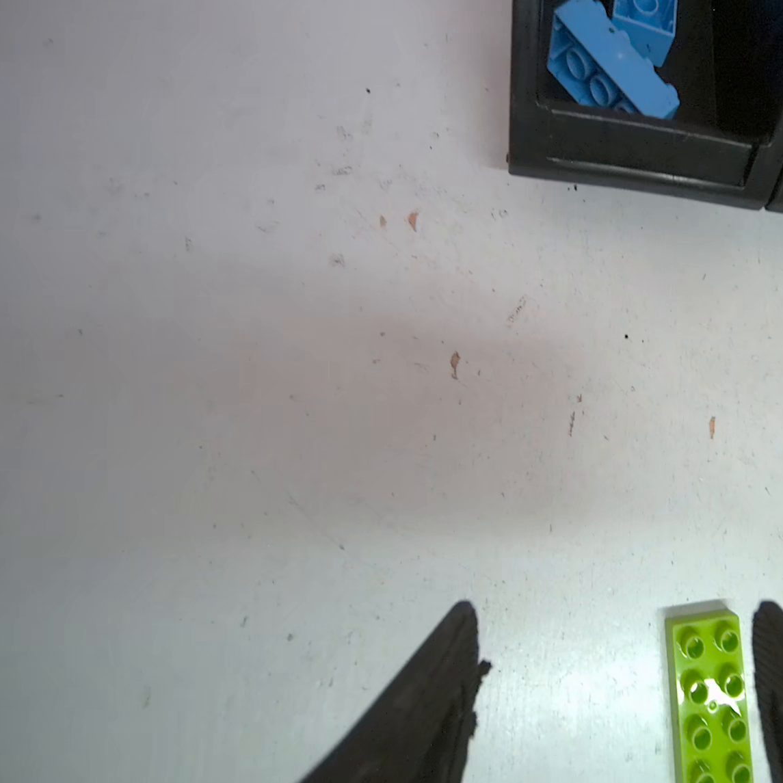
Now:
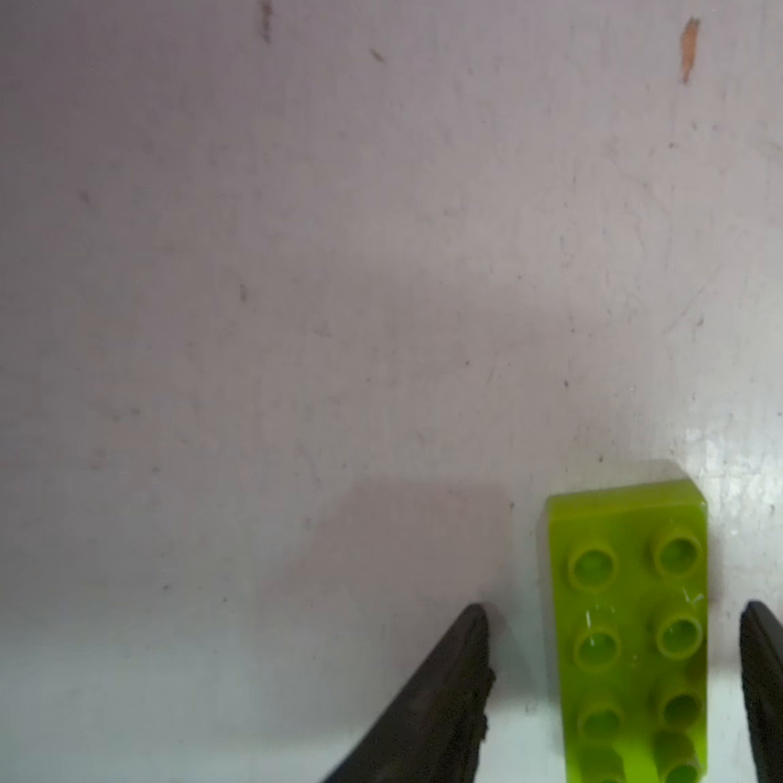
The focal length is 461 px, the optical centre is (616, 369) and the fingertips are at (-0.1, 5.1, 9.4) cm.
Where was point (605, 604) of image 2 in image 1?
[701, 668]
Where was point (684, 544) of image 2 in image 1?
[732, 636]
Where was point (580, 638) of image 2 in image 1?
[691, 687]
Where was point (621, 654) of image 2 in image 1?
[710, 697]
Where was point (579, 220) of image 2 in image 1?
[675, 492]
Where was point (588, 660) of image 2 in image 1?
[695, 700]
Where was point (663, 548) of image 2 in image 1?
[723, 638]
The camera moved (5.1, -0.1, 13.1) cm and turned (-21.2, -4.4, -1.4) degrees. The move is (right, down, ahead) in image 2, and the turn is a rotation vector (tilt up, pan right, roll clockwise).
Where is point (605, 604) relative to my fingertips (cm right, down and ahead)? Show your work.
Match in image 1: (701, 668)
Lens distortion: small, but non-square pixels can throw off triangulation
Depth by eye: about 9.0 cm
Right of the camera: about -0.2 cm
Down from the camera: about 4.3 cm
Offset = (right, down, depth) - fingertips = (-0.2, 4.3, 9.0) - (-0.1, 5.1, 9.4) = (-0.1, -0.8, -0.4) cm
If I closed now, would that point be between the fingertips? yes
